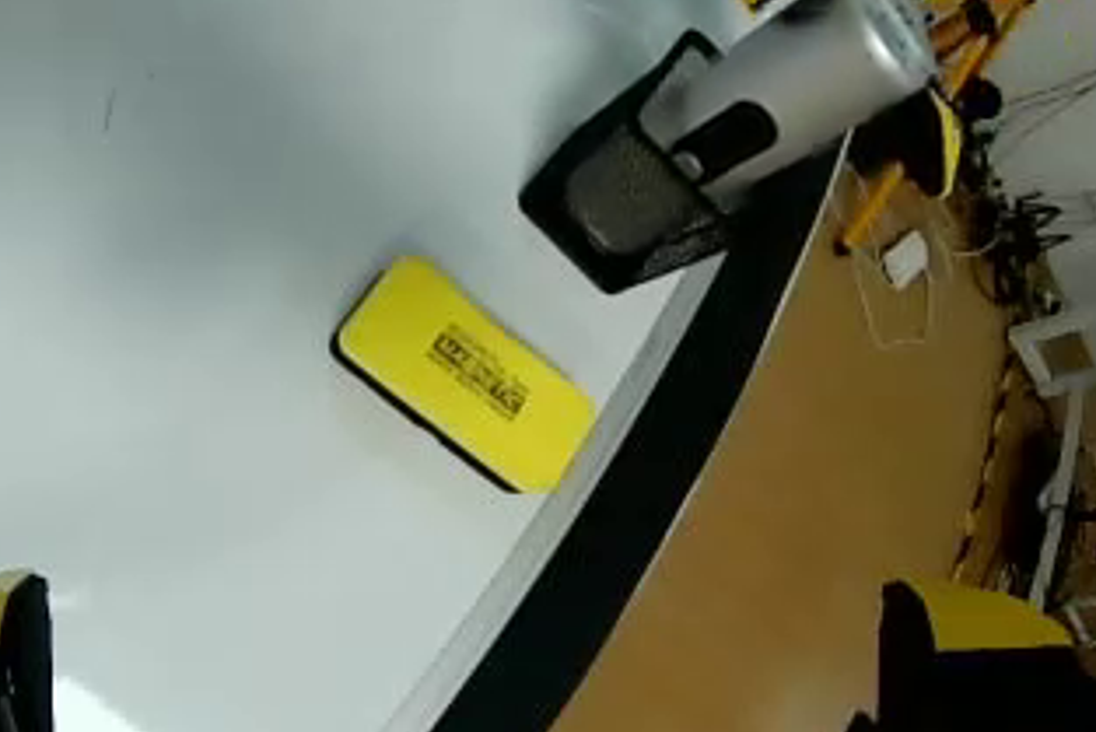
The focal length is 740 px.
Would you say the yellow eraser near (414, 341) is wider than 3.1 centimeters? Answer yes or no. yes
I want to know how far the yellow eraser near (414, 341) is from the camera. 0.29 meters
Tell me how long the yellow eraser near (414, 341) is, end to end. 0.11 meters
